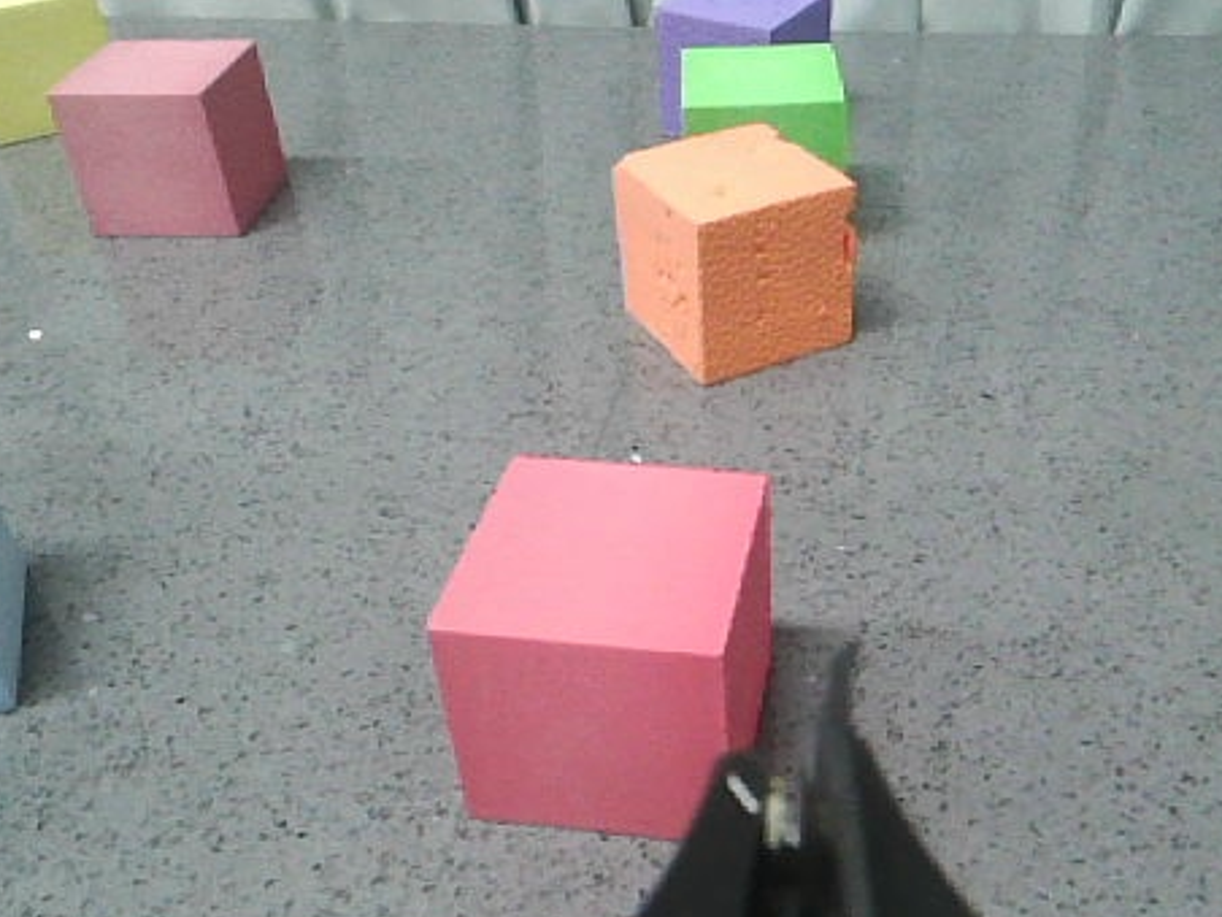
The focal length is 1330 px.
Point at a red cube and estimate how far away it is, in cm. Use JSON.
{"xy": [601, 623], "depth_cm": 27.0}
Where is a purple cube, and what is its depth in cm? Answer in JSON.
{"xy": [739, 9], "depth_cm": 57.8}
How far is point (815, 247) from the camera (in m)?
0.439
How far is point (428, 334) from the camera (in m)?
0.478
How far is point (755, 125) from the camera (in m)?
0.474
